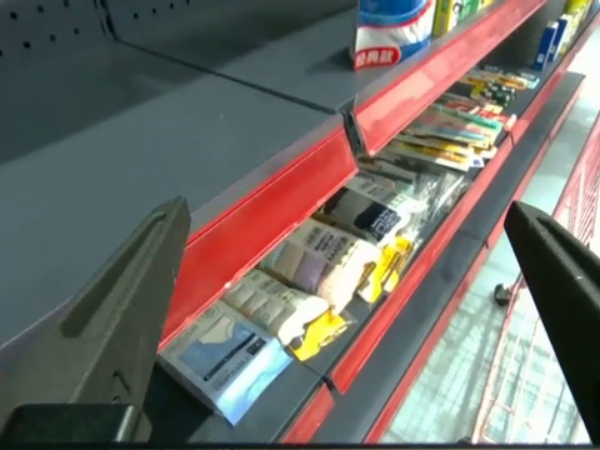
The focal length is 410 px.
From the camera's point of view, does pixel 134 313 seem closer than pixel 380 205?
Yes

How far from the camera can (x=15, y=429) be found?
0.065 metres

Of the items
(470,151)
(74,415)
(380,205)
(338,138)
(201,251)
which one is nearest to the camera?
(74,415)

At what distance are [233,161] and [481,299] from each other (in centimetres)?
129.1

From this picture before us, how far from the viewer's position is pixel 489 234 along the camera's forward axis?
1.392 m

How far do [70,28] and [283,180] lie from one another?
354 millimetres

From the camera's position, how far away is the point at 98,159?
28.7 cm

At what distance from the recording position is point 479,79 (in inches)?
53.05

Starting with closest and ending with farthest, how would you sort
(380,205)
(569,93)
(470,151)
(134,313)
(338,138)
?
(134,313) → (338,138) → (380,205) → (470,151) → (569,93)

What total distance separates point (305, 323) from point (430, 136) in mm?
637

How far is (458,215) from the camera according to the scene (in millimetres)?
916

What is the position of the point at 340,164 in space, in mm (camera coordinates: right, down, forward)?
(30, -45, 309)

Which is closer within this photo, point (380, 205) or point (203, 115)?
point (203, 115)

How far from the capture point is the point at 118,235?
0.225 meters

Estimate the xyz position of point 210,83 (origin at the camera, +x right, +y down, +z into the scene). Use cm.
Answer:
(-8.0, -12.6, 37.2)

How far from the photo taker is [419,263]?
0.780 meters

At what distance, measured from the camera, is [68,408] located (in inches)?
2.67

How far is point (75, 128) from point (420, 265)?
2.078ft

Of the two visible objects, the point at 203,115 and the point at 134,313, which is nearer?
the point at 134,313

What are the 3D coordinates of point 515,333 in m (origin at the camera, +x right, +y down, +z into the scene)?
(0.673, 0.339, 1.252)

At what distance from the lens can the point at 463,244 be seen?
134.9 cm

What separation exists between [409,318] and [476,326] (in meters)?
0.296

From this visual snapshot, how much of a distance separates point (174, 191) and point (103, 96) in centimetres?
17.8
